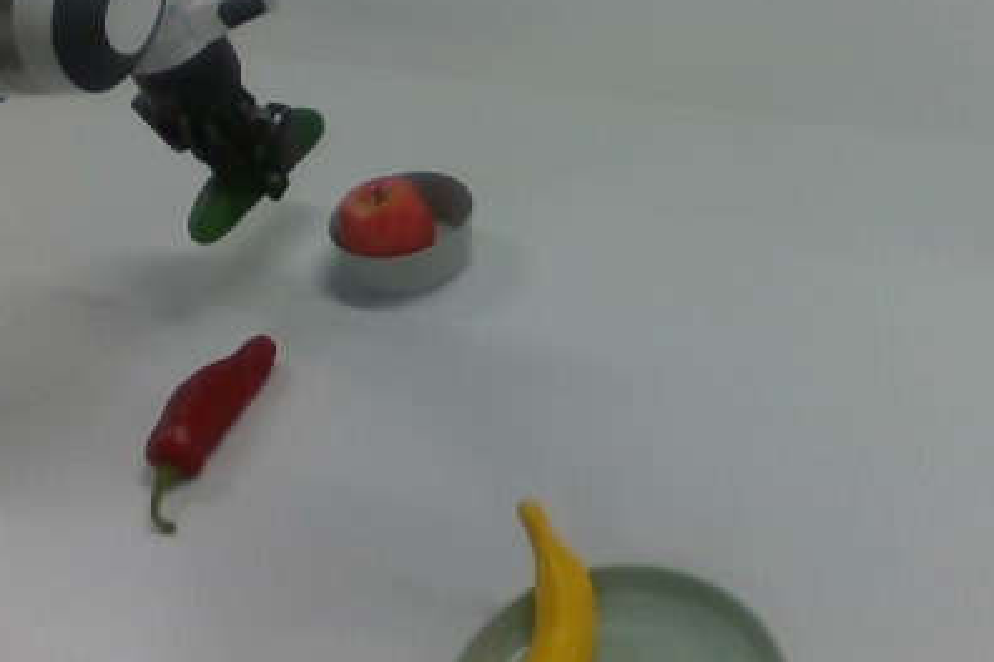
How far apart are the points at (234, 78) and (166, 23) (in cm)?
9.1
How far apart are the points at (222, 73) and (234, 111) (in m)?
0.03
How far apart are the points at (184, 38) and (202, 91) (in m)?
0.06
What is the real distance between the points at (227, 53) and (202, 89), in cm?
3.3
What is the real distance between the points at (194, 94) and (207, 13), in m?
0.07
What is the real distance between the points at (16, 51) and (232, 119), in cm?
22.9
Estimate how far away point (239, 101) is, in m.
1.14
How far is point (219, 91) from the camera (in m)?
1.11
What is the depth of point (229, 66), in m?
1.12
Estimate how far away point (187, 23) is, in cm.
105.6
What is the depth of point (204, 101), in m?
1.11
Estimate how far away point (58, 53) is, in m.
0.93
